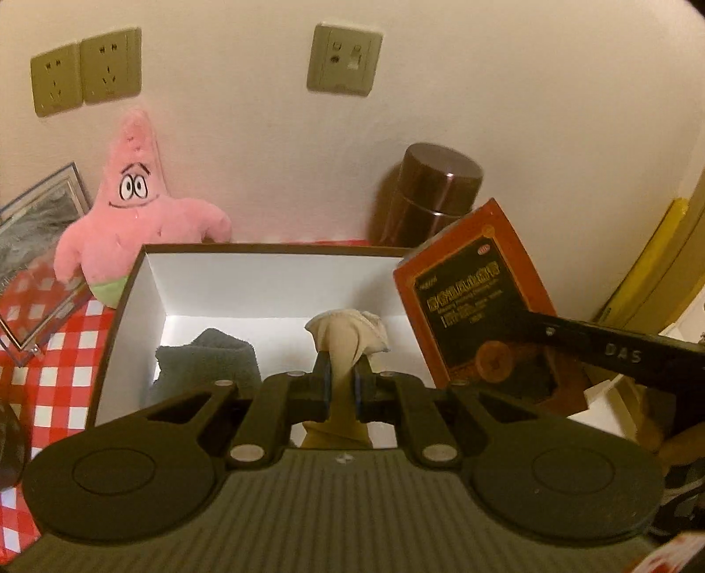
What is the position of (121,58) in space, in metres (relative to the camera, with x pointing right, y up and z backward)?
(-0.265, 0.262, -0.256)

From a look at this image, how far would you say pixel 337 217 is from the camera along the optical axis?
513mm

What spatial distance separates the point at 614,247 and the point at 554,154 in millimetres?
629

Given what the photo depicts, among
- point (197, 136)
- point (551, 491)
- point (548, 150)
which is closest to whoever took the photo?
point (551, 491)

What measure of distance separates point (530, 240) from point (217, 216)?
2.181 feet

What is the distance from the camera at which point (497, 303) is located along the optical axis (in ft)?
0.702

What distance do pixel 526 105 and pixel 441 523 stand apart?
0.596 m

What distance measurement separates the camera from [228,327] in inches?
15.01

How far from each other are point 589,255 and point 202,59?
1.089 metres

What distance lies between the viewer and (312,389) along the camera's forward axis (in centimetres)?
9.7

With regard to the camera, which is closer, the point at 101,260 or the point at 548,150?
the point at 101,260

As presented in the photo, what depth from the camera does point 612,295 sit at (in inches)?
45.15

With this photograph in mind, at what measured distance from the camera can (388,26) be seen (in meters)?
0.323

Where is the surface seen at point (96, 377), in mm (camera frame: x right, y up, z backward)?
(-192, -76, -193)

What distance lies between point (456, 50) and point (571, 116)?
30.5 centimetres

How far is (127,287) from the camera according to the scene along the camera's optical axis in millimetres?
265

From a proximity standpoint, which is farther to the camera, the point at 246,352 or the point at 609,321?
the point at 609,321

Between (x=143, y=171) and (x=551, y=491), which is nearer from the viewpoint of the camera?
(x=551, y=491)

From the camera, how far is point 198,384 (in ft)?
0.885

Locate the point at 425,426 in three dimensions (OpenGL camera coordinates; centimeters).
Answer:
(1.9, -3.4, -6.9)

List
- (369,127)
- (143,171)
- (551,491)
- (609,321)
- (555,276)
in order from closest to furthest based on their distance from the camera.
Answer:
(551,491), (143,171), (369,127), (555,276), (609,321)

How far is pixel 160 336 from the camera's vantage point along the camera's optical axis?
34.6cm

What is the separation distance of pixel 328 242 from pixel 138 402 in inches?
14.94
